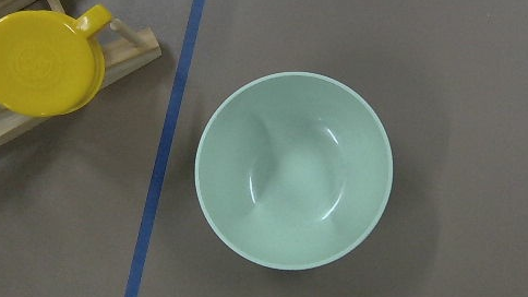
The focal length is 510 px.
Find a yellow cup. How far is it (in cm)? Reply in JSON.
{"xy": [38, 61], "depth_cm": 31.8}
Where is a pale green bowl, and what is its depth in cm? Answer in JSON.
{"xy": [292, 170], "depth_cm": 39.0}
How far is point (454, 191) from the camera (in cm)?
38.8
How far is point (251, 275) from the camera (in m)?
0.386
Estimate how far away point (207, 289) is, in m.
0.387
